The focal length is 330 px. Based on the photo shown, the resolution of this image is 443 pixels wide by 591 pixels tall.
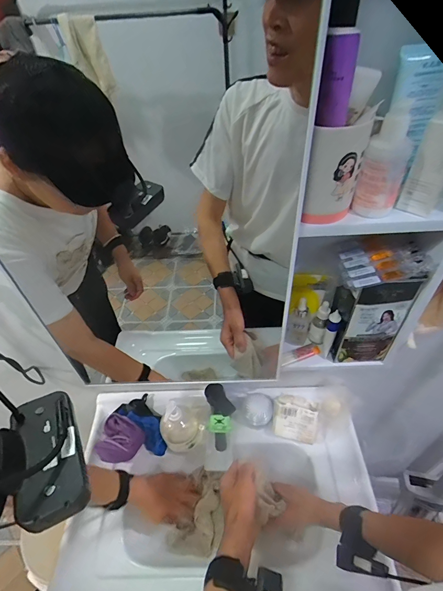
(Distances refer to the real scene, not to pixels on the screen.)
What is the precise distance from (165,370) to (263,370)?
0.913 ft

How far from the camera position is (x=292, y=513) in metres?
0.564

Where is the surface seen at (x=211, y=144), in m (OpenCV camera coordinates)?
(-0.021, -0.333, 0.720)

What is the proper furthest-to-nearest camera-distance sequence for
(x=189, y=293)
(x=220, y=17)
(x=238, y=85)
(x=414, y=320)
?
(x=189, y=293), (x=220, y=17), (x=238, y=85), (x=414, y=320)

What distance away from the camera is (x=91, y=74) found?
1.656m

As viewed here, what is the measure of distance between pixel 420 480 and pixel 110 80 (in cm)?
208.5

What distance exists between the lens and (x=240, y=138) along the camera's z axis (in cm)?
68.1

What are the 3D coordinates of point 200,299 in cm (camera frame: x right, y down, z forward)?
(-14.0, 2.6, 214.6)

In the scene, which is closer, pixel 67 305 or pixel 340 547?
pixel 340 547

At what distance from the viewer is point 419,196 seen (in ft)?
1.163

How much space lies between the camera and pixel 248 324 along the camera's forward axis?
953mm

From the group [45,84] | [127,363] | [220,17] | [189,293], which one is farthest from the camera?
[189,293]

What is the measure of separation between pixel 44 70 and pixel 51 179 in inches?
5.52

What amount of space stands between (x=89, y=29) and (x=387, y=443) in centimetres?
223.6

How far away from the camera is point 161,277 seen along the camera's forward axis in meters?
2.227

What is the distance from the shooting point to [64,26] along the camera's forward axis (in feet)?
4.988

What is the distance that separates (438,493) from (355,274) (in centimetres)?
77.3

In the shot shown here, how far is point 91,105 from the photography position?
0.475 metres

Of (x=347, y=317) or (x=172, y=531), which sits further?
(x=172, y=531)

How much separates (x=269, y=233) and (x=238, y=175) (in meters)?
0.151

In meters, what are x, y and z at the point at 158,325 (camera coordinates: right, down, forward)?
(-0.384, 0.180, 1.983)

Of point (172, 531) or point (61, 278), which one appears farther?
point (61, 278)

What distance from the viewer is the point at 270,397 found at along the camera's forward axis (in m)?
0.768
